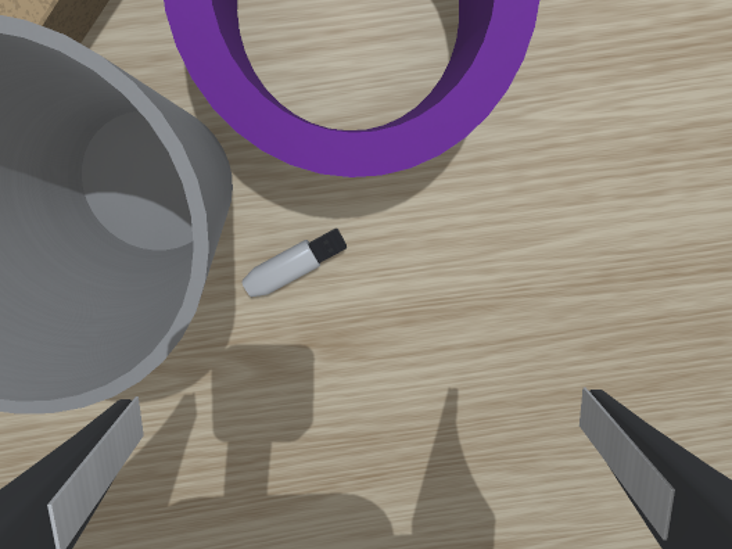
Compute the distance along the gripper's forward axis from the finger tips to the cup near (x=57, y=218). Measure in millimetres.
About 78mm.

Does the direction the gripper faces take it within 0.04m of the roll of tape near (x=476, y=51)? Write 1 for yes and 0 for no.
0

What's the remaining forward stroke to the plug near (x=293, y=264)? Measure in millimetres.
About 96mm.

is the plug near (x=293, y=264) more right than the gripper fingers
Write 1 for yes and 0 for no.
0

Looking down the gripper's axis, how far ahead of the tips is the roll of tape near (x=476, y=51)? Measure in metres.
About 0.063m.

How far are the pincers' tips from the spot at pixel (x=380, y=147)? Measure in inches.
About 3.1in.

